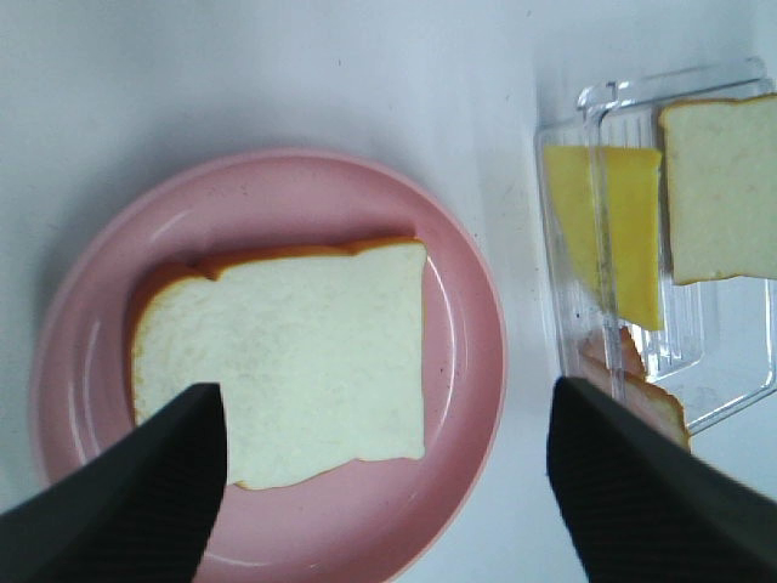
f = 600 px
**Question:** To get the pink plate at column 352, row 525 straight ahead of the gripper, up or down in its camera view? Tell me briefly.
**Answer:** Direction: down.

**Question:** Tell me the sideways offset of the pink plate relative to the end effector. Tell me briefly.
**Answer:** I'd say 1.5 cm left.

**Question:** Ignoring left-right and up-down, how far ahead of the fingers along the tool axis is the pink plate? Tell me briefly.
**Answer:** 13.5 cm.

